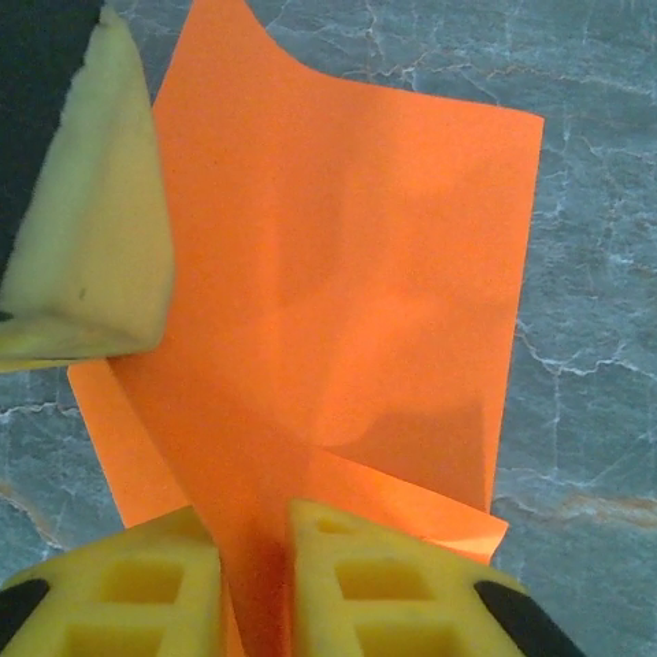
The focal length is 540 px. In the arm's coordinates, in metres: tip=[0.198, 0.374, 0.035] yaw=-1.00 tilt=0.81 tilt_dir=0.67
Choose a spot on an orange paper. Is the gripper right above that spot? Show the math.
Orange paper: at (329, 368)
Going straight down, the gripper lands at: (265, 525)
Offset right in the picture ≈ 0.013 m
Offset up in the picture ≈ 0.032 m
Picture right, in the arm's axes = (cos(yaw), sin(yaw)) = (cos(-1.00), sin(-1.00)) = (0.540, -0.841)
Picture up, in the arm's axes = (-sin(yaw), cos(yaw)) = (0.841, 0.540)
Move = offset right × picture right + offset up × picture up = 0.013 × (0.540, -0.841) + 0.032 × (0.841, 0.540) = (0.034, 0.006) m
Goal = tip + move = (0.198, 0.374) + (0.034, 0.006) = (0.232, 0.380) m
Length of the move = √(0.034² + 0.006²) = 0.035 m
Lined up (within 0.02 m)? 0.035 ≥ 0.02, so no
